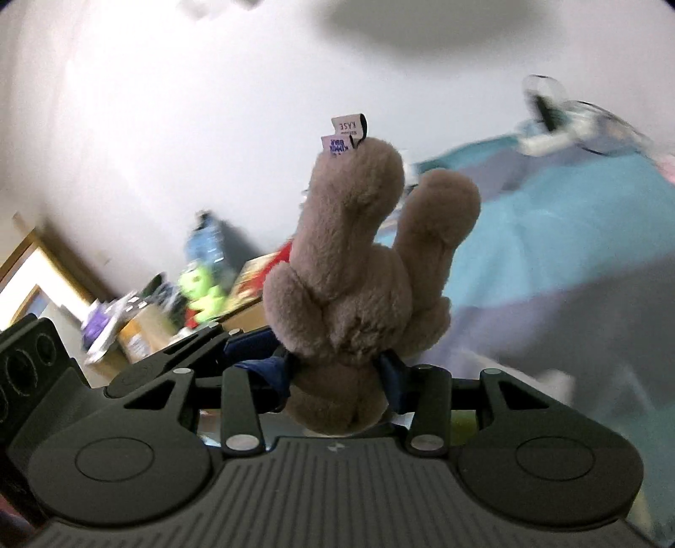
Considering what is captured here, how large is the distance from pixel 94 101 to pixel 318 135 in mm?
895

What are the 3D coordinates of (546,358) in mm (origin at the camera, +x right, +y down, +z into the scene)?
(205, 82, 252)

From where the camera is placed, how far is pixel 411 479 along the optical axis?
0.145ft

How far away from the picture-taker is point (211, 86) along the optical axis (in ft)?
2.168

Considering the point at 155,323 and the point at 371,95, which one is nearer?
the point at 371,95

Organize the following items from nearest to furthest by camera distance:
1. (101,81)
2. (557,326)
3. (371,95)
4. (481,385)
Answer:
(481,385)
(557,326)
(371,95)
(101,81)

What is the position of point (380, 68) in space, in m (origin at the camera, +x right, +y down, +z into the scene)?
(0.087, -0.427, 0.546)

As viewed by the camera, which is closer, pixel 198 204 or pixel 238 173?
pixel 238 173

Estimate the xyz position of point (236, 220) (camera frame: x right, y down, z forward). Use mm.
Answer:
(-332, -177, 982)

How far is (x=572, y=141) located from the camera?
41.5 centimetres

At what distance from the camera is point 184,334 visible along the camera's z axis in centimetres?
86.8

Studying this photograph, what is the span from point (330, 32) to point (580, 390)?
0.718m

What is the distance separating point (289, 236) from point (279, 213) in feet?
0.281

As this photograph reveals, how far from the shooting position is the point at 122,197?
106.7 cm

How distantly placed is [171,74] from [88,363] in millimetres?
1252

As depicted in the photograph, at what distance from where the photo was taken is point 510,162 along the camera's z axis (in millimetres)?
514

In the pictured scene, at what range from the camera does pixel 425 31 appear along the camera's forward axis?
45.9 centimetres

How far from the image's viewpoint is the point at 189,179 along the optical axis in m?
0.913

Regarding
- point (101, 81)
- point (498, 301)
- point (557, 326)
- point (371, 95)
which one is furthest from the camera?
point (101, 81)

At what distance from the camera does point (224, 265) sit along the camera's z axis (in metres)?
0.933

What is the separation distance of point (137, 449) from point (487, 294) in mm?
386

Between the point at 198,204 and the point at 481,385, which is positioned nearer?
the point at 481,385

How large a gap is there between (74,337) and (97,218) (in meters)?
2.672
